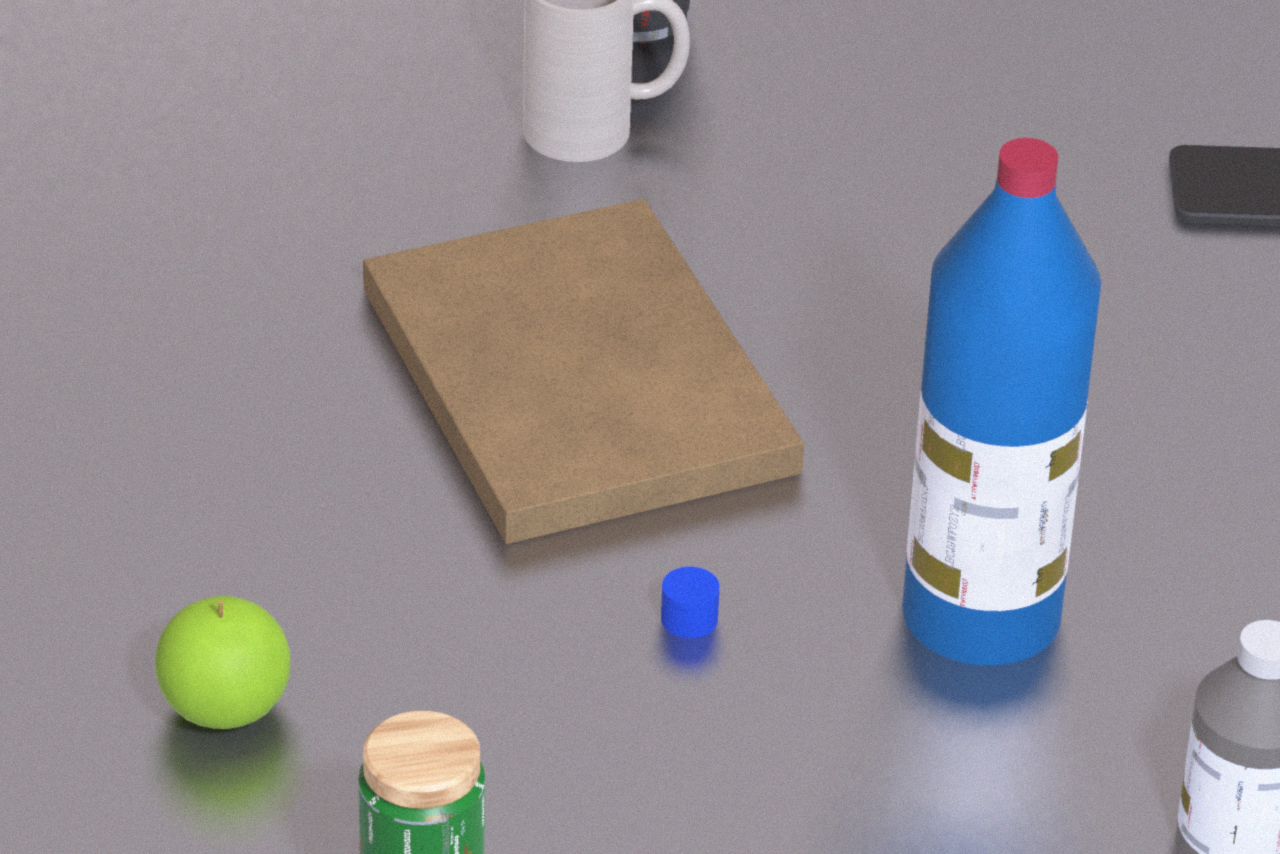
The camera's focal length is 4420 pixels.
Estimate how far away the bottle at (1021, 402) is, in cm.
231.7
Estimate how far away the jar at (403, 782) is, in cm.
217.5
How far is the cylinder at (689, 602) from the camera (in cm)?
246.3
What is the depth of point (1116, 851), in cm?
229.7
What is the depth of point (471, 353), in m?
2.562
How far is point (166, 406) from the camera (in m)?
2.555
